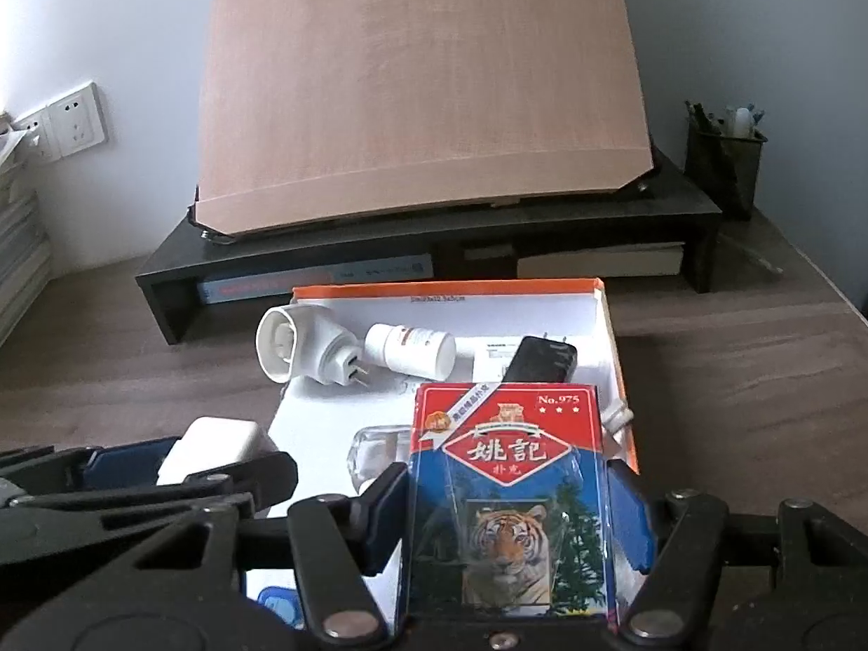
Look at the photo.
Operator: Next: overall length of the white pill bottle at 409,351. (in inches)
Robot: 2.5 in
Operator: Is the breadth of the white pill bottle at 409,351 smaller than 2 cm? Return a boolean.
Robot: False
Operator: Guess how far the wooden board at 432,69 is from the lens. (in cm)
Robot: 37.9 cm
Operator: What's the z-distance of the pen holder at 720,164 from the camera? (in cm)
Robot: 48.4 cm
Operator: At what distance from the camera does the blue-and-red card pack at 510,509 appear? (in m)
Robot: 0.127 m
